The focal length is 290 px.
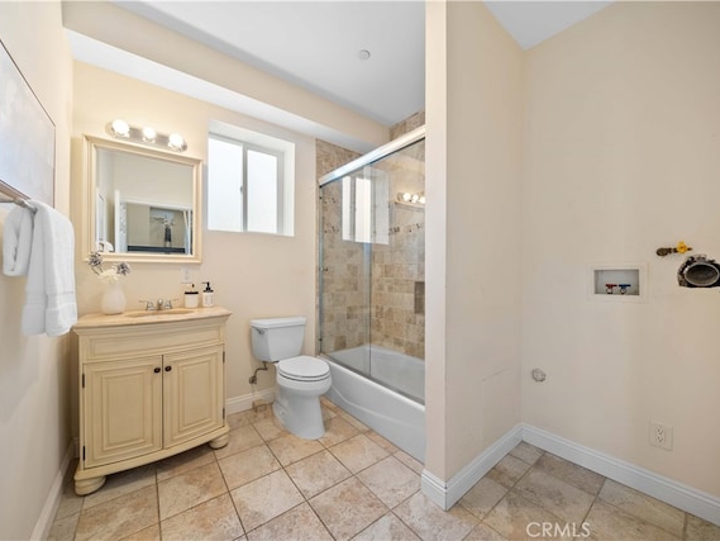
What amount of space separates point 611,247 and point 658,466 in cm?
109

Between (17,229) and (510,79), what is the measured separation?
7.91 ft

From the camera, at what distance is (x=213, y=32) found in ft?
5.86

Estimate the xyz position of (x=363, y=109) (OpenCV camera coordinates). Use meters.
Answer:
(0.03, -1.45, 2.62)

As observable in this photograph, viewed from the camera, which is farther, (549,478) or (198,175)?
(198,175)

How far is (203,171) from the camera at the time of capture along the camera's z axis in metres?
2.14

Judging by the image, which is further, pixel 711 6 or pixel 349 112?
pixel 349 112

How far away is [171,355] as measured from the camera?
162 centimetres

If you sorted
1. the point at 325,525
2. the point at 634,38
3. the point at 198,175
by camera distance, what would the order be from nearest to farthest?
the point at 325,525 → the point at 634,38 → the point at 198,175

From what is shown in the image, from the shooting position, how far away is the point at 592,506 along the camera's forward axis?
1362mm

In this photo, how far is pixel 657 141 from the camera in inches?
55.8

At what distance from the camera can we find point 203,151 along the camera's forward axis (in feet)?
7.06

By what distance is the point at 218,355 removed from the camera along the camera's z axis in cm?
180

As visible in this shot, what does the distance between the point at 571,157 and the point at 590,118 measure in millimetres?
213

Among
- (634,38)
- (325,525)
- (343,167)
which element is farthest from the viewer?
(343,167)

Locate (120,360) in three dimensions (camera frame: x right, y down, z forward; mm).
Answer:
(-1225, 459, 1492)

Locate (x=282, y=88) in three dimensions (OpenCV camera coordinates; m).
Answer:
(-0.59, -1.39, 2.21)

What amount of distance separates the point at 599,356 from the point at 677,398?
1.05 ft

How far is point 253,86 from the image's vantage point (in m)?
2.08

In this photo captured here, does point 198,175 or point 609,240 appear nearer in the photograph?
point 609,240

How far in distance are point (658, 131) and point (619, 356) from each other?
1.14 m

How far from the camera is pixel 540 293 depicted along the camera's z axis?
181 centimetres

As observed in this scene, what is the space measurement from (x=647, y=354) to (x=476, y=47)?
1.78 meters
